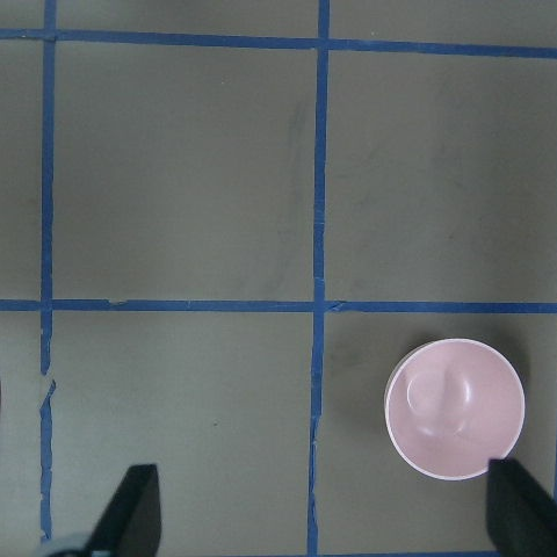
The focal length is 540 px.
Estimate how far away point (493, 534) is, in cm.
14.2
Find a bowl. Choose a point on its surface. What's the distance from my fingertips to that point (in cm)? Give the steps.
Where the fingertips would meet: at (319, 474), depth ≈ 16.0 cm
Bowl: at (454, 393), depth ≈ 49.9 cm
Forward = object depth - fingertip depth = 49.9 - 16.0 = 33.9 cm
Right of the fingertips ≈ 15.0 cm
Down from the fingertips ≈ 4.7 cm
Straight-line distance = √(forward² + right² + down²) = √(33.9² + 15.0² + 4.7²) = 37.4 cm
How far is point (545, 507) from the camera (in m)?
0.118
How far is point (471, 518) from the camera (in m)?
0.509
